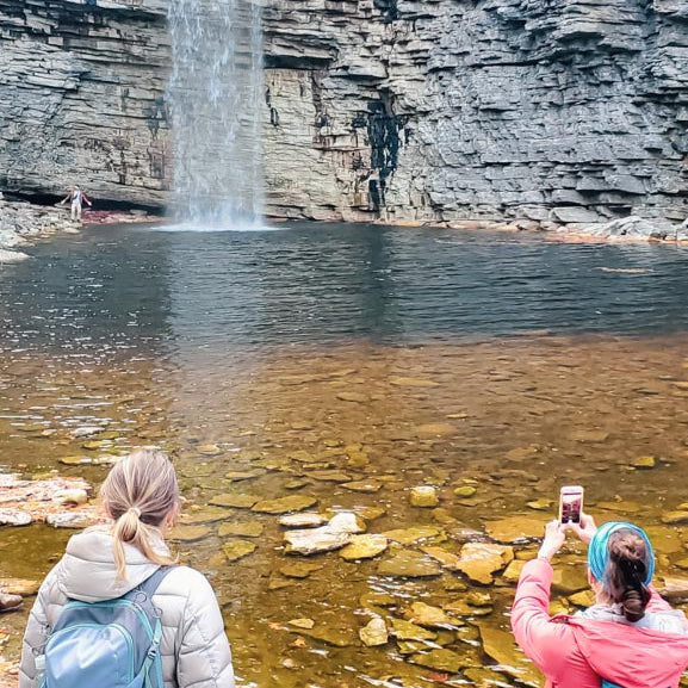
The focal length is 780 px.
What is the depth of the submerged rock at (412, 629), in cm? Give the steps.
Opposite edges: (389, 622), (436, 638)
Actual size ≈ 31.4 cm
Size in the image = sqrt((436 - 389)^2 + (638 - 622)^2) = 50 px
Depth = focal length * actual size / size in the image = 780 * 31.4 / 50 = 489.8 cm
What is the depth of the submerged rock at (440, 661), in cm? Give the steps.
Opposite edges: (411, 655), (465, 665)
Actual size ≈ 33.3 cm
Size in the image = sqrt((465 - 411)^2 + (665 - 655)^2) = 55 px
Depth = focal length * actual size / size in the image = 780 * 33.3 / 55 = 472.3 cm
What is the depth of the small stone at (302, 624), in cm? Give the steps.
Opposite edges: (287, 622), (314, 624)
Actual size ≈ 17.4 cm
Size in the image = sqrt((314 - 287)^2 + (624 - 622)^2) = 27 px
Depth = focal length * actual size / size in the image = 780 * 17.4 / 27 = 502.7 cm
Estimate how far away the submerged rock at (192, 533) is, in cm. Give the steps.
Opposite edges: (169, 534), (210, 533)
Actual size ≈ 33.6 cm
Size in the image = sqrt((210 - 169)^2 + (534 - 533)^2) = 41 px
Depth = focal length * actual size / size in the image = 780 * 33.6 / 41 = 639.2 cm
